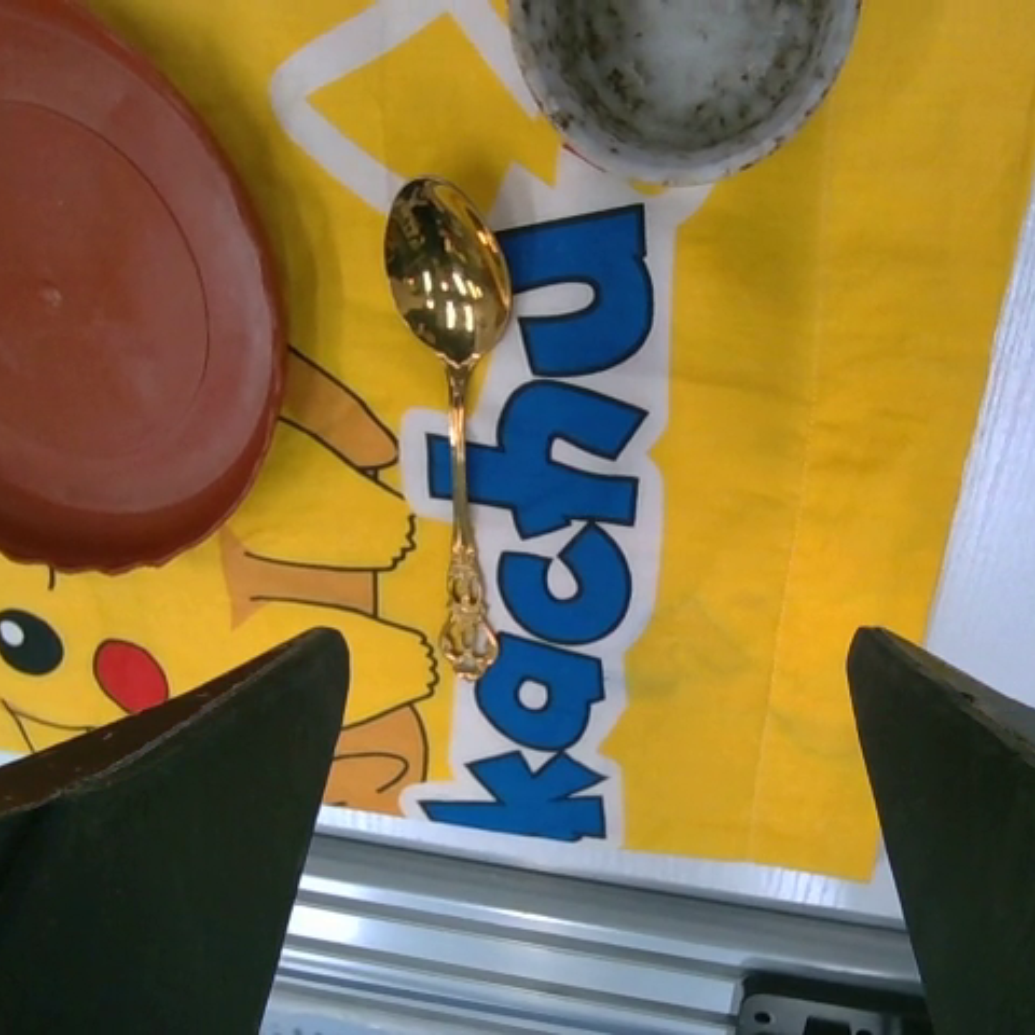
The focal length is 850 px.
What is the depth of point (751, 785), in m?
0.299
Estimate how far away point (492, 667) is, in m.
0.294
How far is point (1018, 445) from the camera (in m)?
0.236
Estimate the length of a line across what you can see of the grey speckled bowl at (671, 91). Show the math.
Actual size ≈ 6.1 cm
Edge pixels: (533, 92), (826, 92)
Size in pixels = 826 - 533 = 293 px
